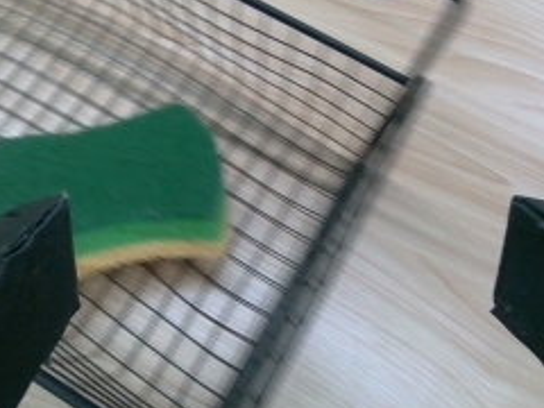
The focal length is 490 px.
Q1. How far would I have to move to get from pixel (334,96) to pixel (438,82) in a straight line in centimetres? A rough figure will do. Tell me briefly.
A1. Around 6cm, point to point.

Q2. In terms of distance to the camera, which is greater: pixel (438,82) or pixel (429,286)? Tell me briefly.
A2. Farther: pixel (438,82)

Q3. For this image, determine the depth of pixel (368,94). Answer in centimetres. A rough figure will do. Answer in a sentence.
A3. It's roughly 26cm from the lens.

